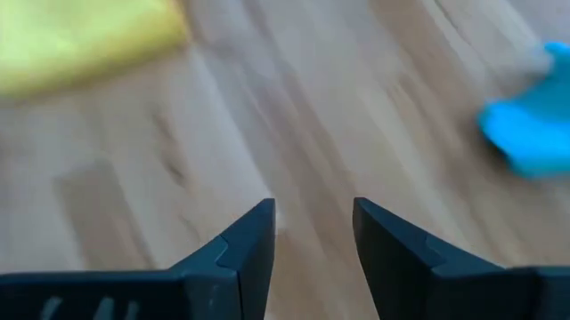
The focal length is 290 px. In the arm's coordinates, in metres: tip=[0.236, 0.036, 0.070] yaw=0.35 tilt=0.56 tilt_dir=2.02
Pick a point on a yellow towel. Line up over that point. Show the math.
Yellow towel: pixel (69, 39)
Where the gripper would land: (314, 214)
Offset right in the image ≈ -0.162 m
Offset up in the image ≈ 0.116 m
Image right, in the arm's axes = (cos(yaw), sin(yaw)) = (cos(0.35), sin(0.35)) = (0.939, 0.343)
Image up, in the arm's axes = (-sin(yaw), cos(yaw)) = (-0.343, 0.939)
Move = offset right * image right + offset up * image up = -0.162 * (0.939, 0.343) + 0.116 * (-0.343, 0.939) = (-0.192, 0.053) m
Target = tip + move = (0.236, 0.036) + (-0.192, 0.053) = (0.044, 0.089) m
Distance to move = sqrt((-0.192)^2 + 0.053^2) = 0.199 m
Lined up already (within 0.02 m)? 0.199 >= 0.02, so no
